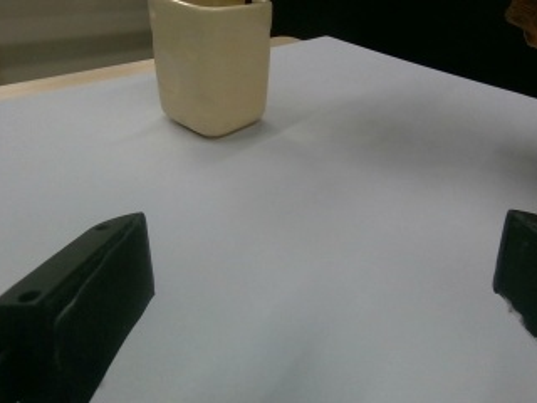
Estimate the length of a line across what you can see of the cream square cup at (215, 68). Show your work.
Real span ≈ 9.7 cm
Opposite edges: (156, 68), (267, 68)
Span in pixels = 267 − 156 = 111 px
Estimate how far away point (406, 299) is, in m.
0.21
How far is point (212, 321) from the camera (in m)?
0.19
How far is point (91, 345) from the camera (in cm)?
6.8
